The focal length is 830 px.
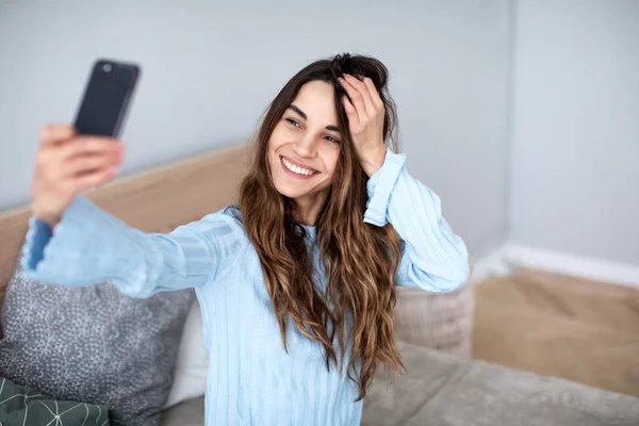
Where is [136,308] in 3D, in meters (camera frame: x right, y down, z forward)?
(-0.39, 0.20, 1.79)

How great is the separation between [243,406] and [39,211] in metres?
0.69

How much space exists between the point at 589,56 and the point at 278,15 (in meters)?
1.63

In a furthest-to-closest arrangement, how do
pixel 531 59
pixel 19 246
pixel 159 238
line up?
pixel 531 59, pixel 19 246, pixel 159 238

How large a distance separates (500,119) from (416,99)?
74 centimetres

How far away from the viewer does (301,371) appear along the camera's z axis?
1.50 meters

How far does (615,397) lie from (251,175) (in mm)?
1079

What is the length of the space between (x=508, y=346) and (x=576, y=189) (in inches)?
36.8

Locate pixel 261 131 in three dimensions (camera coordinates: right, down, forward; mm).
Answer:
(-106, -149, 1522)

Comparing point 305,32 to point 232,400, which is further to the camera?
point 305,32

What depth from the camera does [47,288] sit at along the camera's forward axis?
171cm

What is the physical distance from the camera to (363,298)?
1.56 m

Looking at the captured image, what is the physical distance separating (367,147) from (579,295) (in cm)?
241

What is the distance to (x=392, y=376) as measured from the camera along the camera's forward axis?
211cm

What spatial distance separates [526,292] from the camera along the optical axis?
3.61 metres

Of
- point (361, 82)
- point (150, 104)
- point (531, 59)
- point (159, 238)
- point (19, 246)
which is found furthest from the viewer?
point (531, 59)

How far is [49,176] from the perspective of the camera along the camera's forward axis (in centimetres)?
87

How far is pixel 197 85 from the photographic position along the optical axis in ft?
7.44

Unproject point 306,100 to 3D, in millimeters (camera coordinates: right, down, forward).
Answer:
(-23, -197, 1461)

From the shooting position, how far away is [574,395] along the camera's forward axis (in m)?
2.00

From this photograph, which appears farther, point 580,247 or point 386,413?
point 580,247

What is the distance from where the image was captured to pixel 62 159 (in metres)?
0.86

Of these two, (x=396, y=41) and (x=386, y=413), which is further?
(x=396, y=41)
